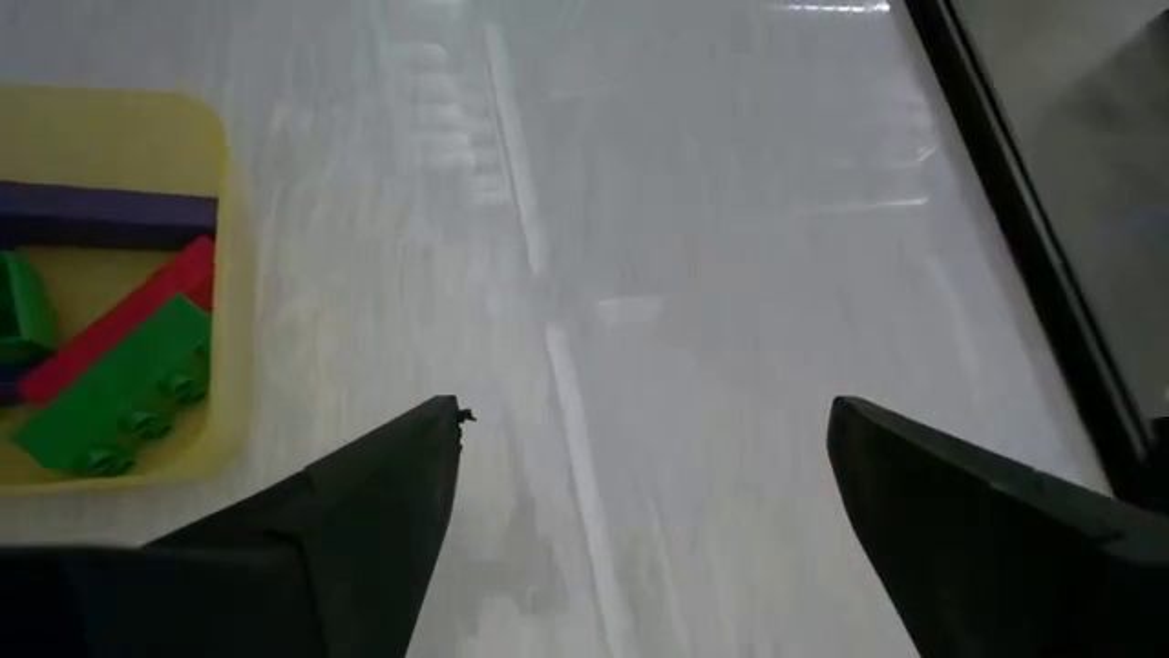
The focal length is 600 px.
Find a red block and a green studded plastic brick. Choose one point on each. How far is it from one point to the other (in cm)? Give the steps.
Red block: pixel (185, 276), depth ~ 22.4 cm
Green studded plastic brick: pixel (83, 437), depth ~ 19.2 cm
Gap in the image plane ~ 5.6 cm
Depth gap = 22.4 - 19.2 = 3.2 cm
Straight-line distance = sqrt(gap in the image plane**2 + depth gap**2) = sqrt(5.6**2 + 3.2**2) = 6.4 cm
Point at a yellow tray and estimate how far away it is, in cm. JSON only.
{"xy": [86, 137], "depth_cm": 20.6}
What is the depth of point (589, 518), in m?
0.26
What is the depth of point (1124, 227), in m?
0.43
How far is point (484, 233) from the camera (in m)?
0.29
